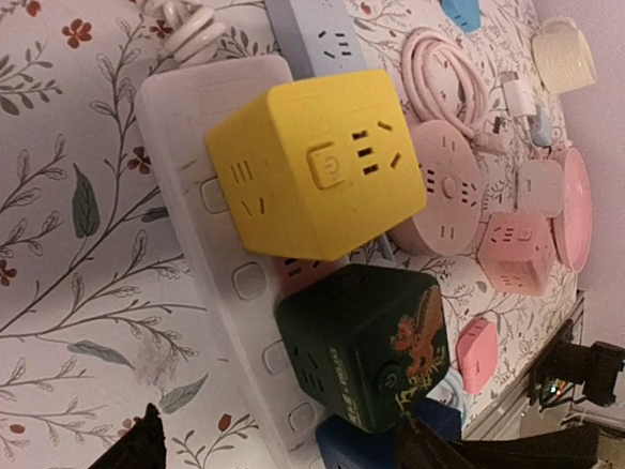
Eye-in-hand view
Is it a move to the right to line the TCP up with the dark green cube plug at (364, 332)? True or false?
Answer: true
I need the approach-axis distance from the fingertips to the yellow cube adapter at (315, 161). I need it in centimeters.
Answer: 4.9 centimeters
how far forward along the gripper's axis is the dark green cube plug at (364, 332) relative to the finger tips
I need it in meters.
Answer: 0.039 meters
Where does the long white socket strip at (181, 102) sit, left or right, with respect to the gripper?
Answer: left
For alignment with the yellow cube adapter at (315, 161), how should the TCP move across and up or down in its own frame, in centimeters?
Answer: 1.0 centimeters right; 6.5 centimeters up
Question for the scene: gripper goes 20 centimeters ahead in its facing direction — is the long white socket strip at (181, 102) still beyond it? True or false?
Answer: false
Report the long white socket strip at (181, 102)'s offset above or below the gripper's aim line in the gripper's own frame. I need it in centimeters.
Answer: 8.3 centimeters up
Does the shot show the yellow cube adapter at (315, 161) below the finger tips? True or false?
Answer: false
